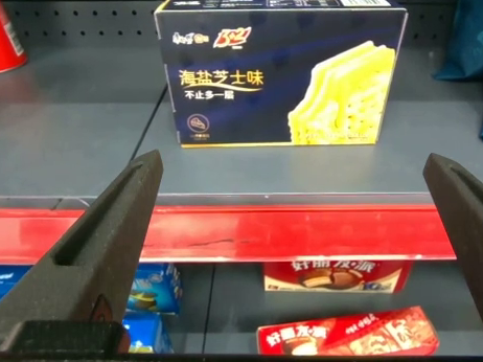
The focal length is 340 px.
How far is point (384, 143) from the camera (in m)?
0.34
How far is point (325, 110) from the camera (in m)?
0.33
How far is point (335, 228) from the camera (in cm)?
29.5
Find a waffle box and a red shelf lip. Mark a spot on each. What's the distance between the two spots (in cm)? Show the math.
Waffle box: at (280, 62), depth ≈ 30.3 cm
Red shelf lip: at (392, 231), depth ≈ 29.4 cm
Gap in the image plane ≈ 17.7 cm
Depth gap = 30.3 − 29.4 = 0.9 cm
Total distance = √(gap in the image plane² + depth gap²) = √(17.7² + 0.9²) = 17.7 cm
